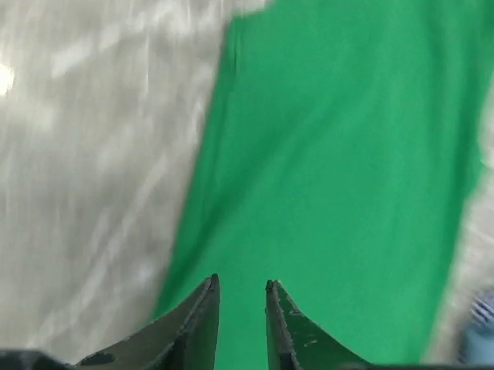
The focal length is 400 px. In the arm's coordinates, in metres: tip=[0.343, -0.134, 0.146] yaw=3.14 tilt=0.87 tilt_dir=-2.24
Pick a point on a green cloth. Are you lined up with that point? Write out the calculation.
Green cloth: at (337, 171)
Where the gripper would land if lowered straight down: (131, 229)
Offset right in the image ≈ 0.167 m
Offset up in the image ≈ 0.031 m
Image right, in the arm's axes = (cos(yaw), sin(yaw)) = (cos(3.14), sin(3.14)) = (-1.000, 0.002)
Image up, in the arm's axes = (-sin(yaw), cos(yaw)) = (-0.002, -1.000)
Move = offset right × image right + offset up × image up = 0.167 × (-1.000, 0.002) + 0.031 × (-0.002, -1.000) = (-0.167, -0.031) m
New position = tip + move = (0.343, -0.134) + (-0.167, -0.031) = (0.176, -0.165) m
Distance to move = √((-0.167)² + (-0.031)²) = 0.170 m
Lined up (within 0.02 m)? 0.170 ≥ 0.02, so no
